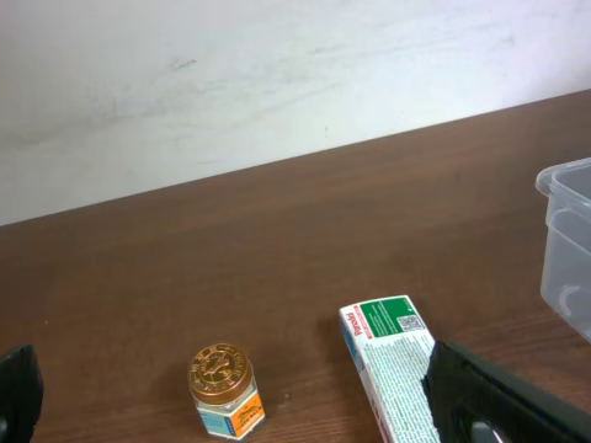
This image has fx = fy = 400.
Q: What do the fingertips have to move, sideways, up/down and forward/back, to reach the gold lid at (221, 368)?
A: 1.0cm to the left, 11.3cm down, 10.7cm forward.
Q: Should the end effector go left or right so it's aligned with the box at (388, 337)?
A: Right.
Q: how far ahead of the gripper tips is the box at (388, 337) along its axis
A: Approx. 13.2cm.
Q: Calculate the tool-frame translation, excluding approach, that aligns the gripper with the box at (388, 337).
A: 10.0cm to the right, 11.2cm down.
